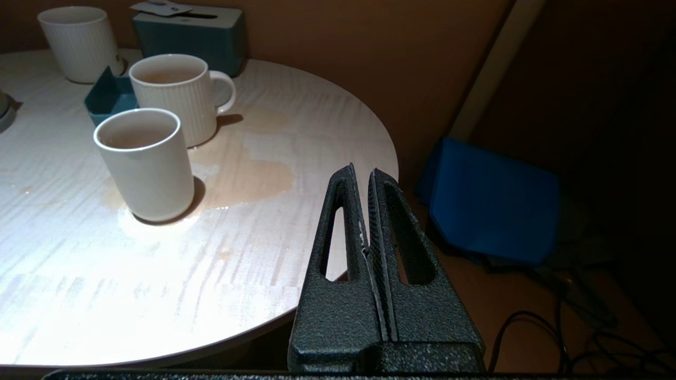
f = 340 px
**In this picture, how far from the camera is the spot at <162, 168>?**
31.7 centimeters

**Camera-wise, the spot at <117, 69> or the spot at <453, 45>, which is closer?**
The spot at <117, 69>

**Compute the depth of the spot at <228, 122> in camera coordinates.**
51.9 centimeters

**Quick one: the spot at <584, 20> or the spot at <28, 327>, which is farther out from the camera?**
The spot at <584, 20>

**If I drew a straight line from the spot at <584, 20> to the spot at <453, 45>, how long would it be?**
22.5 centimeters

